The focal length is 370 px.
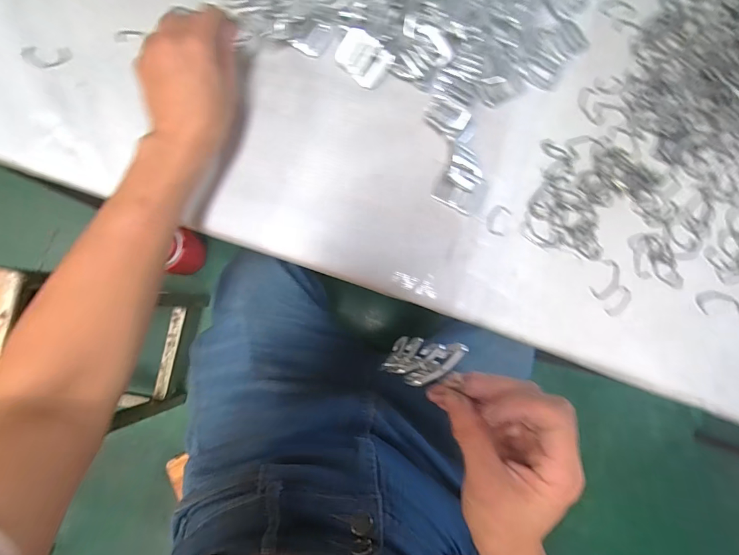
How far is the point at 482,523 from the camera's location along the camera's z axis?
21.7 cm

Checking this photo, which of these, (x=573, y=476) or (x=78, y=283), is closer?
(x=573, y=476)

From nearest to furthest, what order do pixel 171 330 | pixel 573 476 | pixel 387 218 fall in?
pixel 573 476 < pixel 387 218 < pixel 171 330

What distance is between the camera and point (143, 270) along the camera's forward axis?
27.2cm

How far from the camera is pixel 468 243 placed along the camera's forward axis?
0.362 m

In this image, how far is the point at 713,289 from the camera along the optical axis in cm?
37.1

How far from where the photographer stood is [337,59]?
1.218ft

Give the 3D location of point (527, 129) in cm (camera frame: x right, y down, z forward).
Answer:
(15.9, -14.9, 37.5)

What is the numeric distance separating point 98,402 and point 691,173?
1.823 ft

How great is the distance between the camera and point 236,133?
362 millimetres

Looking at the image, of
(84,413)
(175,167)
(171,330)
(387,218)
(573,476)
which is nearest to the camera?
(573,476)

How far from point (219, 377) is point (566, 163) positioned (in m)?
0.430

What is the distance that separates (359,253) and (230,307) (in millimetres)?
220

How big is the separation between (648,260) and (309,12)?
1.356ft

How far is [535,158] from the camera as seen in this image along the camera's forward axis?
37.3cm

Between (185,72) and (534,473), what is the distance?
0.358 meters

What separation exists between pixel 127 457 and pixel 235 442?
101.0 centimetres

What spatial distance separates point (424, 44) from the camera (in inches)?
14.51

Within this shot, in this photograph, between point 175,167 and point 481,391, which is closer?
point 481,391

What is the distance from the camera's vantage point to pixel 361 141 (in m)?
0.371

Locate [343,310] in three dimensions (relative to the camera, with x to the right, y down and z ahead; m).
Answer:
(-0.078, 0.100, 1.125)

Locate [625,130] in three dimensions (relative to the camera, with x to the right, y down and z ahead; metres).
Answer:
(0.262, -0.151, 0.383)

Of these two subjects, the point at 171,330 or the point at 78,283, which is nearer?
the point at 78,283
